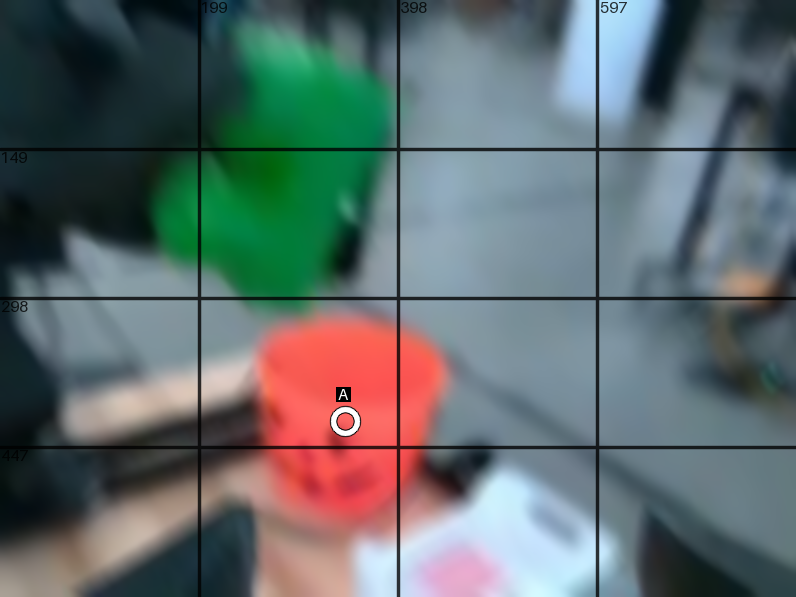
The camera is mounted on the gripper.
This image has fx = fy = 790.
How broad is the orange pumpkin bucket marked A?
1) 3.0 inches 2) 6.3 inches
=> 2
